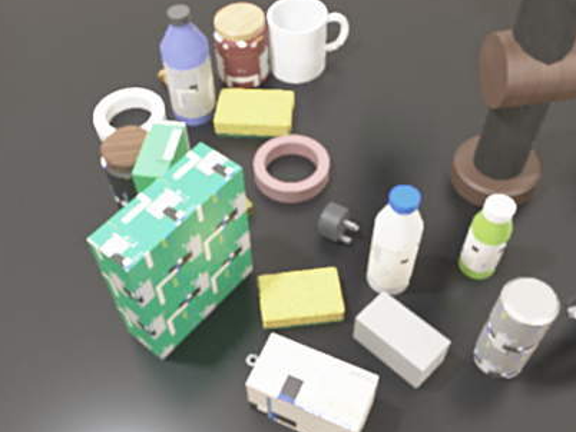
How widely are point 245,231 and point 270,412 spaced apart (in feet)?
0.680

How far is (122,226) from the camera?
2.105 feet

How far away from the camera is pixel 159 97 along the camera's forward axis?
104.1 cm

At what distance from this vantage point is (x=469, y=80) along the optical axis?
3.436ft

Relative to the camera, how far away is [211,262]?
0.740 meters

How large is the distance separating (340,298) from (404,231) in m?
0.120

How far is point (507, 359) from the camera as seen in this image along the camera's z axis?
2.341 ft

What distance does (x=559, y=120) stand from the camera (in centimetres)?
99.2

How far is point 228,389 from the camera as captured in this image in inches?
29.34

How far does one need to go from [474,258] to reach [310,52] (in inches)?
16.10

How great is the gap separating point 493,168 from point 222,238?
1.208 feet

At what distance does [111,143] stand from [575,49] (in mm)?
533

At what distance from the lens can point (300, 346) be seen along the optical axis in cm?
69.9

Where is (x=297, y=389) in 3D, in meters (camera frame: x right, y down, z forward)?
(0.009, 0.177, 0.670)

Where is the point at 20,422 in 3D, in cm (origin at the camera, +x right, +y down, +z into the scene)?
(-30.5, 23.7, 72.1)

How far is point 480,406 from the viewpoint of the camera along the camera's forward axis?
2.409 feet

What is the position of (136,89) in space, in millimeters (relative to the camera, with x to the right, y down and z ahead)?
(-236, -198, 1019)
